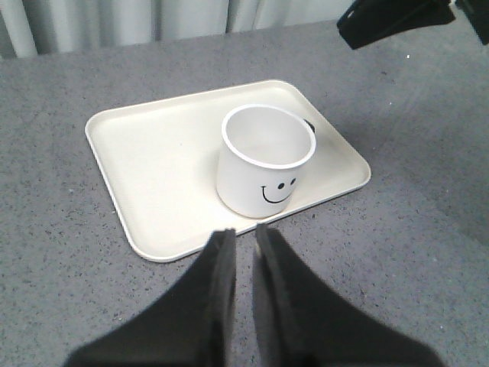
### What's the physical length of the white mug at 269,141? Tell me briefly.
Around 4.6 in, longest side.

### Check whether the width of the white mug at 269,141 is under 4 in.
Yes.

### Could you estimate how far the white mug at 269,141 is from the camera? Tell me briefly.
Close to 16.5 in.

